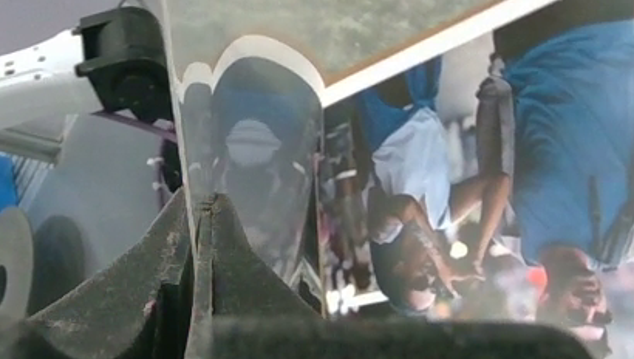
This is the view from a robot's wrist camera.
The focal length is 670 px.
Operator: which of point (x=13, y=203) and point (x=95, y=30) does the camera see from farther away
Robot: point (x=13, y=203)
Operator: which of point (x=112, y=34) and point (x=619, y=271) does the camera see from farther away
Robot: point (x=112, y=34)
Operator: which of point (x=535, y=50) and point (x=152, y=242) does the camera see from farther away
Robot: point (x=535, y=50)
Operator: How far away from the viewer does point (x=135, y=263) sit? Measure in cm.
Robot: roughly 9.7cm
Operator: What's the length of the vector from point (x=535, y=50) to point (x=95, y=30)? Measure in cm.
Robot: roughly 35.6cm
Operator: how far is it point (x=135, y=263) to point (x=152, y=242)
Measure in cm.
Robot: roughly 1.0cm
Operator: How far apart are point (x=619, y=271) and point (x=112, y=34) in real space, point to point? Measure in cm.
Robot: roughly 41.4cm
